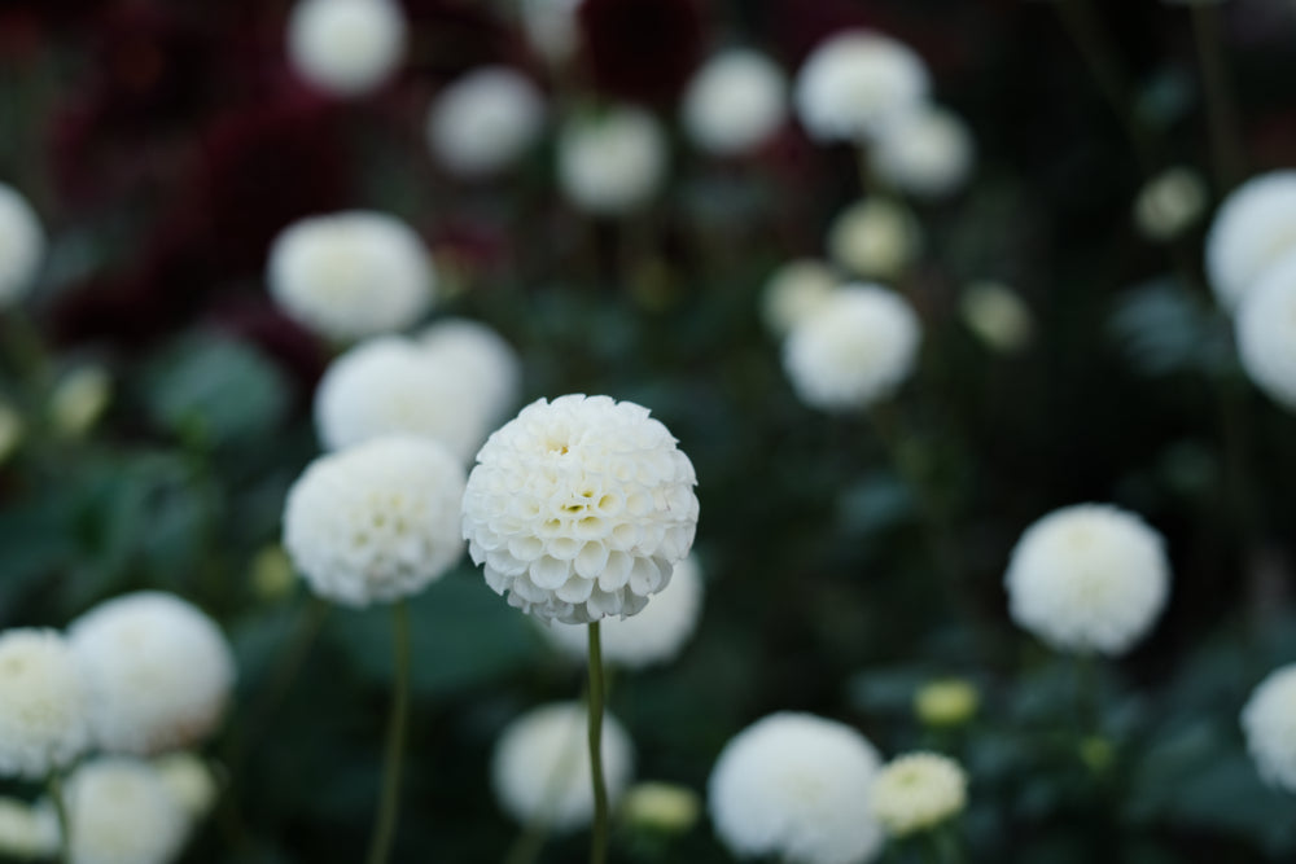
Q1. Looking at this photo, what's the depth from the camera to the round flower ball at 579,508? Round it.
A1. Around 42 cm.

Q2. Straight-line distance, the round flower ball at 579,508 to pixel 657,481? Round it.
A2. Around 2 cm.

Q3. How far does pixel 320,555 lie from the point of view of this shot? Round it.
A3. Around 52 cm.

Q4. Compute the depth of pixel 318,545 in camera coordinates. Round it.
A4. Around 52 cm.

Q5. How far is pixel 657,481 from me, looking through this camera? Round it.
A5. Around 42 cm.

